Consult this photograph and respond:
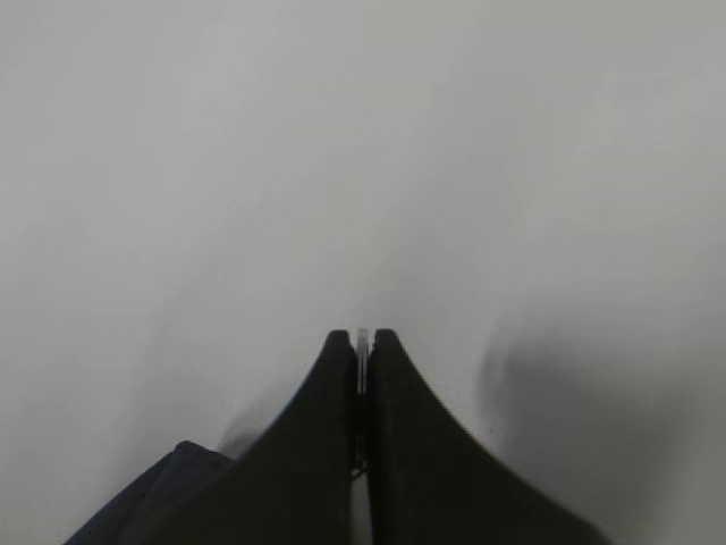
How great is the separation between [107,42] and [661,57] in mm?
308

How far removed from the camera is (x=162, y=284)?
0.899 feet

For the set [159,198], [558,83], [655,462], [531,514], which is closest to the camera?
[531,514]

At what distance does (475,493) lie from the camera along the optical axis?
65 mm

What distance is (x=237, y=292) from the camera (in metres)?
0.253

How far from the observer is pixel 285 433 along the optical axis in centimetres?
8.1

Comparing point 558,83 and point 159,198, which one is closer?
point 558,83

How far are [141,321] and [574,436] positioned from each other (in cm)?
20.2

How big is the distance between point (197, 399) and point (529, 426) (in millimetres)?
142

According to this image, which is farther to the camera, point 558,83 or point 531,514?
point 558,83

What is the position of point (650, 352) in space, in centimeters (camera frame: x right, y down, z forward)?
(8.8, 3.1, 17.4)

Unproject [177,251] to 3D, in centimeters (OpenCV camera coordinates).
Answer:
(-9.3, 0.0, 27.5)

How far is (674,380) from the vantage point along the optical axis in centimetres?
16.9

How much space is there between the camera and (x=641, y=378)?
17.3 cm

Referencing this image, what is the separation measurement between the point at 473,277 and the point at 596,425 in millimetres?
63

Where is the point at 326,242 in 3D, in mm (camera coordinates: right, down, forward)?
(-17, -4, 239)

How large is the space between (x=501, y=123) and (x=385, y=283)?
7.7 cm

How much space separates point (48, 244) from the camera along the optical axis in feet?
1.049

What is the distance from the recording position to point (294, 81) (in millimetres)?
271

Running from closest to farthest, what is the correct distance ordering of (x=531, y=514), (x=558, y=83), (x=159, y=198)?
(x=531, y=514)
(x=558, y=83)
(x=159, y=198)

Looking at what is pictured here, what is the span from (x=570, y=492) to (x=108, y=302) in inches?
9.08

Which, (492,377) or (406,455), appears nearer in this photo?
(406,455)

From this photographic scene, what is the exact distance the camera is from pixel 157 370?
26.1cm
